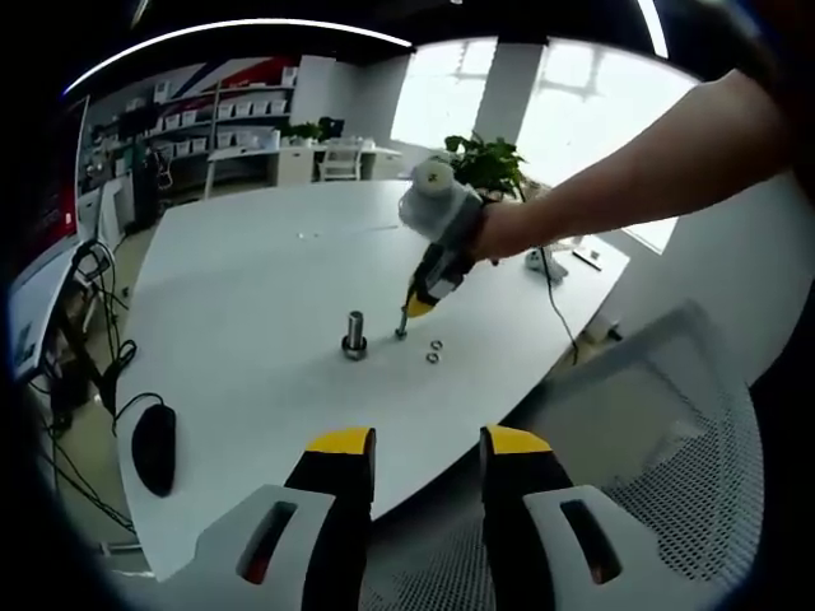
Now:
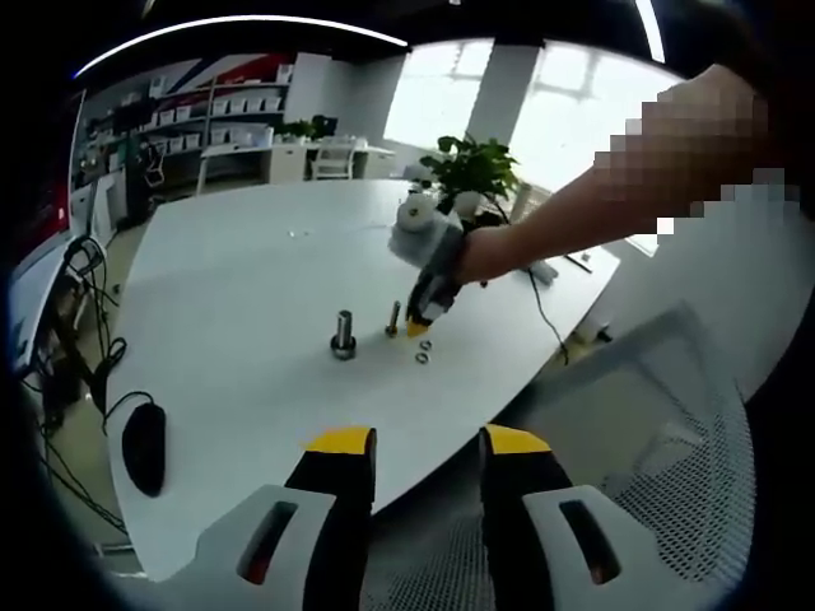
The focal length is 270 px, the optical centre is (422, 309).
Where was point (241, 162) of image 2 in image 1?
[248, 165]
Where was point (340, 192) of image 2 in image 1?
[348, 193]
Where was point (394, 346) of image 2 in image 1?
[404, 347]
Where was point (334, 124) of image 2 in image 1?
[340, 125]
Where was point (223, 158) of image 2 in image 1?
[230, 161]
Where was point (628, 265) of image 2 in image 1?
[637, 263]
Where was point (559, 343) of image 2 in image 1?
[570, 340]
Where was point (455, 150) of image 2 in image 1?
[462, 150]
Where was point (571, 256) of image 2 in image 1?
[580, 254]
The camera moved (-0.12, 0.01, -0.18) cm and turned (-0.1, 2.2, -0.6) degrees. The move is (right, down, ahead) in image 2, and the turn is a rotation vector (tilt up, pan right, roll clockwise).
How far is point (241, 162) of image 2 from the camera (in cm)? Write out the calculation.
In image 1: (248, 165)
Lens distortion: too large to triangulate
Depth by eye ~ 319.9 cm
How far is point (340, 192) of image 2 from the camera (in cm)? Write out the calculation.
In image 1: (348, 193)
Lens distortion: too large to triangulate
Depth by eye ~ 96.0 cm
